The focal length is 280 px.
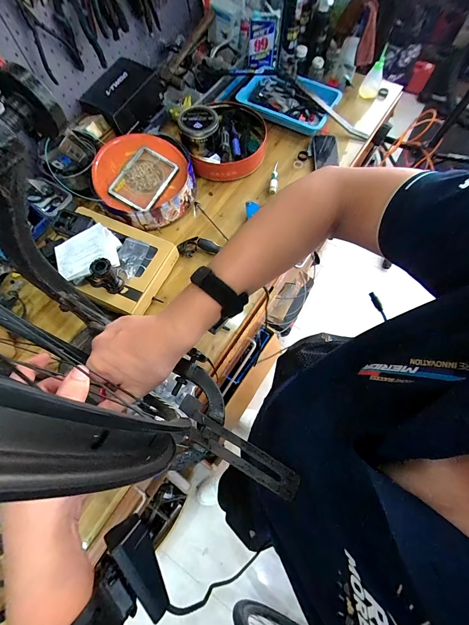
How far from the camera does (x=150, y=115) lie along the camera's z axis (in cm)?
91.9

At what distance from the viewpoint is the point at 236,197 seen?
0.889 meters

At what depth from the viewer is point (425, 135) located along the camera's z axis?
6.193 ft

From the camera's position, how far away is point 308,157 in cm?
96.3

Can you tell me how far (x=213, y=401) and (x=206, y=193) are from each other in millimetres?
759

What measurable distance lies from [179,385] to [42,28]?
3.044 feet

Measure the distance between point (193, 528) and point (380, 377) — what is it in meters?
1.336

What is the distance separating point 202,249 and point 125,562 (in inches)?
27.59

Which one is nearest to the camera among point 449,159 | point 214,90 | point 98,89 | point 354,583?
point 354,583

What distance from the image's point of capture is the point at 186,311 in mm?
284

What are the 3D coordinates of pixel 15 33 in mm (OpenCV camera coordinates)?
(-503, -641, 649)

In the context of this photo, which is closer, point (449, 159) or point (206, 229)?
point (206, 229)

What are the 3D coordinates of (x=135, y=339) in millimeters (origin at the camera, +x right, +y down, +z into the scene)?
(-100, 28, 281)

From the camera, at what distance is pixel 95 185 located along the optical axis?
2.592 feet

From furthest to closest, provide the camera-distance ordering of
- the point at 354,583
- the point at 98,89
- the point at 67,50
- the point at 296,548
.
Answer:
the point at 98,89 → the point at 67,50 → the point at 296,548 → the point at 354,583

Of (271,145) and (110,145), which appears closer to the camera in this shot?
(110,145)

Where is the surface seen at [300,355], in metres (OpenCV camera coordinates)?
(0.112, 0.073, 0.474)

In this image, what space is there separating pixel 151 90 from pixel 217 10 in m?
0.380

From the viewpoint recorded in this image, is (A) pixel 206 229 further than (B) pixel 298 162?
No

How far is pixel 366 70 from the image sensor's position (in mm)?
1239

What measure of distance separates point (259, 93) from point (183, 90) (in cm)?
27.7

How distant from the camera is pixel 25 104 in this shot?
0.865 feet

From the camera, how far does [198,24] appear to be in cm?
95.4
